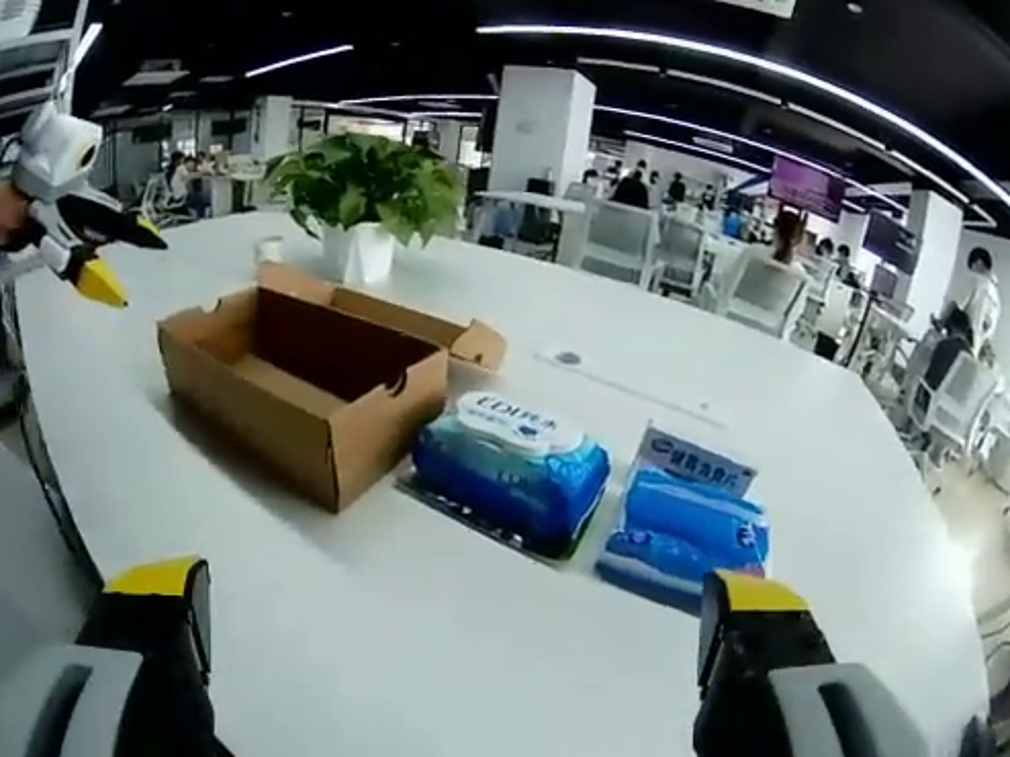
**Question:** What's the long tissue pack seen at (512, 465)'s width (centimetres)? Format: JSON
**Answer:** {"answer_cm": 9.9}

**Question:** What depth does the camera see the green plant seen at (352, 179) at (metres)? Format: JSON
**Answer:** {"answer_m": 0.702}

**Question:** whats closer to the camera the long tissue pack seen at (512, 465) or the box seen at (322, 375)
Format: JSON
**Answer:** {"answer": "long tissue pack"}

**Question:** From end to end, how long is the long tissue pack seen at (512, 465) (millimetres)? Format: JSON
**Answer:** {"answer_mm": 147}

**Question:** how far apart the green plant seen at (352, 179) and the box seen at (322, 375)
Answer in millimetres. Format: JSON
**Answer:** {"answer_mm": 411}

